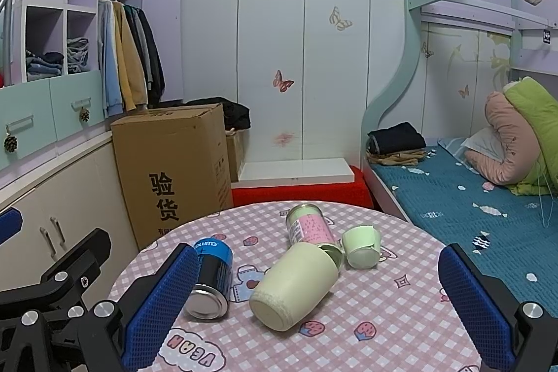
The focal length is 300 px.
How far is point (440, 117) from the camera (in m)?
1.952
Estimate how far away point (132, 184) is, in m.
1.133
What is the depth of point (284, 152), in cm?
192.7
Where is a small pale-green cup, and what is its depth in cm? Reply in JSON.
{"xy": [361, 246], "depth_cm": 43.5}
